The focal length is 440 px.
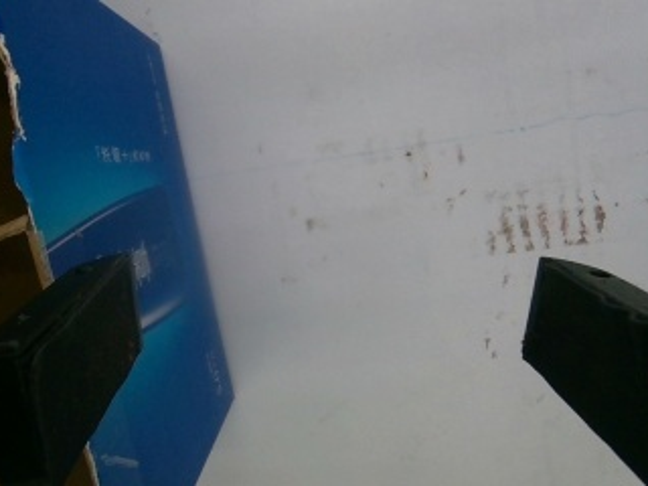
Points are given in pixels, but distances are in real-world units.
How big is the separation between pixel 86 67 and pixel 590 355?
7.62 inches

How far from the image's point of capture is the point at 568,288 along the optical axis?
0.285ft

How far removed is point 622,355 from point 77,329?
0.289ft

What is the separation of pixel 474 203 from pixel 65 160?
0.233 meters

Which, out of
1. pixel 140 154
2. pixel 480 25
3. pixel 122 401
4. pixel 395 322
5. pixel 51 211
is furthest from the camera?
pixel 395 322

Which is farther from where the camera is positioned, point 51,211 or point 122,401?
point 122,401

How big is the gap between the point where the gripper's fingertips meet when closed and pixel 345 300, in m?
0.191

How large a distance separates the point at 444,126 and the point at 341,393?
19.4 cm

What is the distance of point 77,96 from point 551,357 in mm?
177

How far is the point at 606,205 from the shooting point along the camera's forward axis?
28.7 cm

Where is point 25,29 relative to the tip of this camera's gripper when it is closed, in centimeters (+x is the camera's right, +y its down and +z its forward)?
(-9.8, -7.8, 2.2)

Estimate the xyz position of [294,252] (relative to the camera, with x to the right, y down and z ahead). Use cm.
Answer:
(-2.0, 0.6, 29.6)

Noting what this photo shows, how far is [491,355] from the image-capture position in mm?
308

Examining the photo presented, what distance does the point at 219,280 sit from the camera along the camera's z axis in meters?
0.300

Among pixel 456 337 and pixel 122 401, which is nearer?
pixel 122 401

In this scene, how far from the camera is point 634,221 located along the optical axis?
28.9 cm

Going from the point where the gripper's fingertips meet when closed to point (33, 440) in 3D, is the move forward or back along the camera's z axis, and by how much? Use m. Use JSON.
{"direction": "back", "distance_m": 0.056}

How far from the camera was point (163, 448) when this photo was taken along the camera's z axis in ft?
0.634

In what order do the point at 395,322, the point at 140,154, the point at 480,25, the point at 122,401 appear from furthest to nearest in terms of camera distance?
the point at 395,322 > the point at 480,25 > the point at 140,154 > the point at 122,401

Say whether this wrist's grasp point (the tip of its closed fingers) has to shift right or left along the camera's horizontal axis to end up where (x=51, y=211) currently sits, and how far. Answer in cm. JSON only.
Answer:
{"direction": "left", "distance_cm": 8.9}

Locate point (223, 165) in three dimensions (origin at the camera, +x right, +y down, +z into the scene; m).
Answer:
(-0.066, -0.051, 0.285)

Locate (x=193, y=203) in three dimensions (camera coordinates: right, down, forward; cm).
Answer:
(-8.8, -2.7, 28.9)

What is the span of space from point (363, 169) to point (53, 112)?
183 millimetres

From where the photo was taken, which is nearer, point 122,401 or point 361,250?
point 122,401

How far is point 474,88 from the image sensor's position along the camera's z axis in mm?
274

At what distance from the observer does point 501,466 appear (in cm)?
32.5

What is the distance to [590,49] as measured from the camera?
27.0 cm
